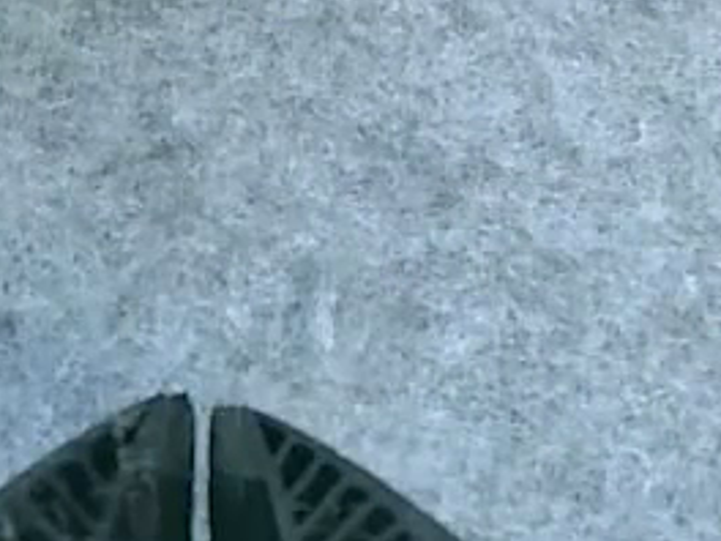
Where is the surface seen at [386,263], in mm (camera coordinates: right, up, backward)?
(4, 1, -169)

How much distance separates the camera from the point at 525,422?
16.5 cm

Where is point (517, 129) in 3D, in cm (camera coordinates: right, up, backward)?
(2.2, 2.0, -17.6)

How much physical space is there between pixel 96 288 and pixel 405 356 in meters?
0.04

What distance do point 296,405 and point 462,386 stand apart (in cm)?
2.2

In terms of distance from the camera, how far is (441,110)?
17.6 centimetres

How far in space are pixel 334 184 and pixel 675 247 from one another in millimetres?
48

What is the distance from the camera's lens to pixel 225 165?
0.560 ft

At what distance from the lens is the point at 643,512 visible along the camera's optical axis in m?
0.16

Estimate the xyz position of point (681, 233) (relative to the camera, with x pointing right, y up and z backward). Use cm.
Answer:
(4.5, 0.5, -17.4)

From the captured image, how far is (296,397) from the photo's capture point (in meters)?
0.16

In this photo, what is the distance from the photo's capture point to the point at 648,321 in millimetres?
170

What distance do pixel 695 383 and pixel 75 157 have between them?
90mm

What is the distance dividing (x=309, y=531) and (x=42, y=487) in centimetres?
2.5

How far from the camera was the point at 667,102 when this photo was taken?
0.588ft

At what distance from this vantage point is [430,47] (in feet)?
0.58

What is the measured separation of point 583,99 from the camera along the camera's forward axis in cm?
17.8

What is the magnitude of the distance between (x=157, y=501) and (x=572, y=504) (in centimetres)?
6.7
